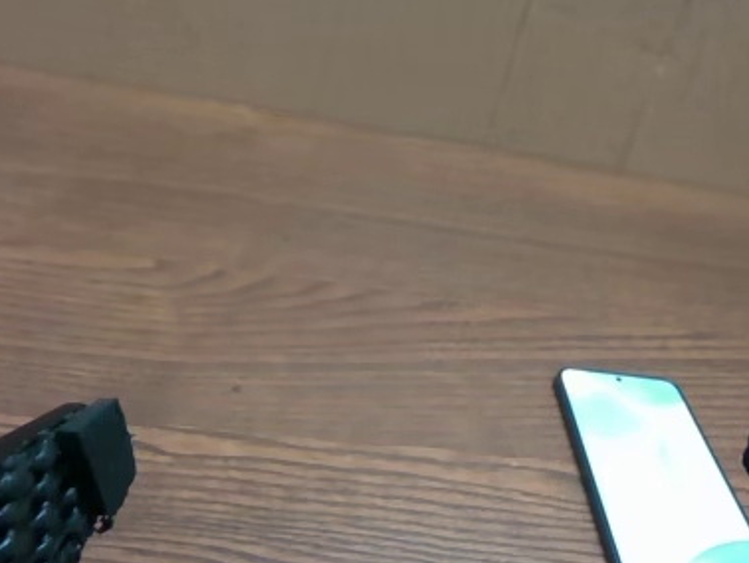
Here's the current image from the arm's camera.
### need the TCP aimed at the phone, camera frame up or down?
down

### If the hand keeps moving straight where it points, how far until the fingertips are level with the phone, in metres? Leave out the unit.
0.137

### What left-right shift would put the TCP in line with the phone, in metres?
0.116 right

